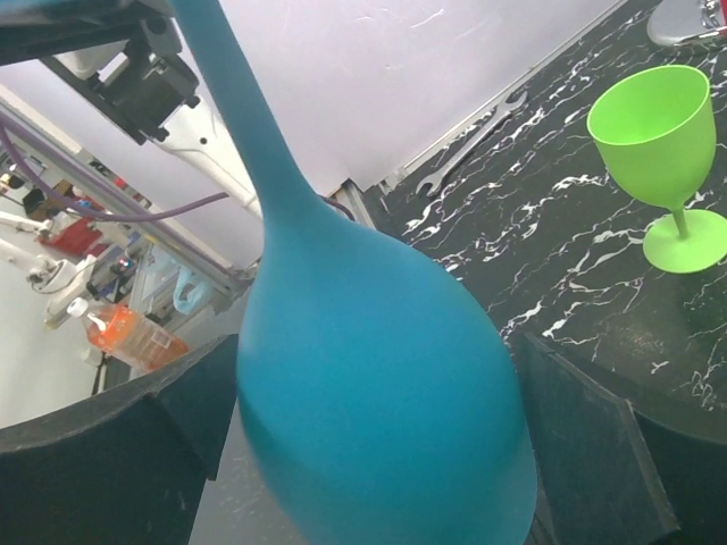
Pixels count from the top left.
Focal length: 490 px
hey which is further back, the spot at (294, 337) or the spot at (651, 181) The spot at (651, 181)
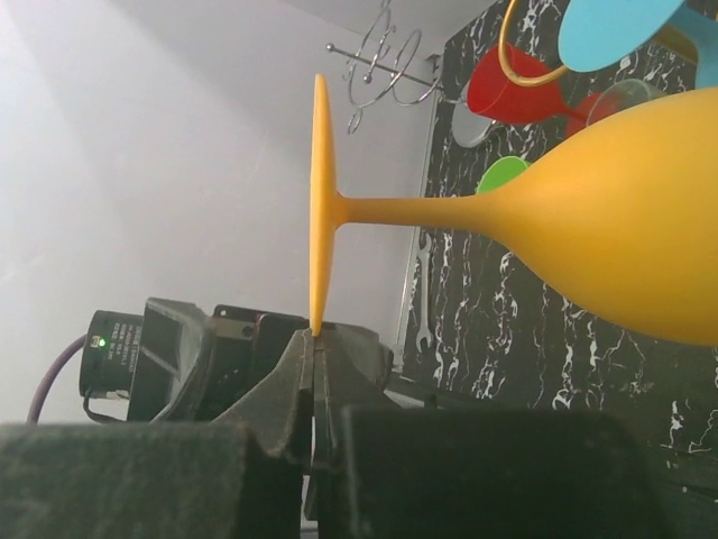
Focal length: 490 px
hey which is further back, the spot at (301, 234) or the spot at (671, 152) The spot at (301, 234)
